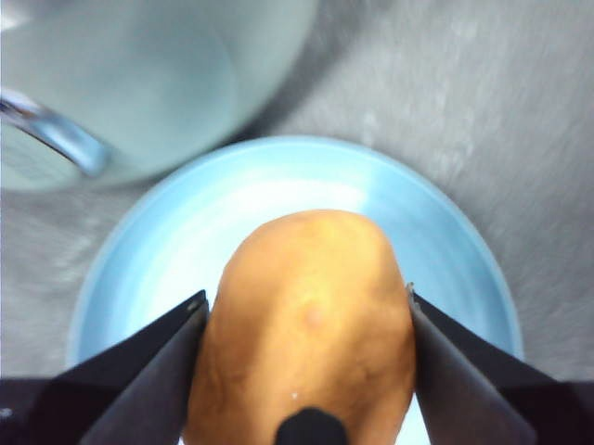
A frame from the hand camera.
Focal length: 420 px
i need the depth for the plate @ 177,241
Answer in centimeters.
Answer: 22.6 cm
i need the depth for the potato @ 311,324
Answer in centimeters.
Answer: 8.7 cm
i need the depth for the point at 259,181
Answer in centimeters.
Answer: 22.4 cm
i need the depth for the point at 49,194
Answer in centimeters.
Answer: 25.1 cm
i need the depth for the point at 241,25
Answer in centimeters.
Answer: 16.8 cm
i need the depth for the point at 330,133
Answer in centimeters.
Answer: 23.9 cm
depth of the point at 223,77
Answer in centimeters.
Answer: 18.0 cm
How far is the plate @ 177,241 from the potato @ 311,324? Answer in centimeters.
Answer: 15.5 cm
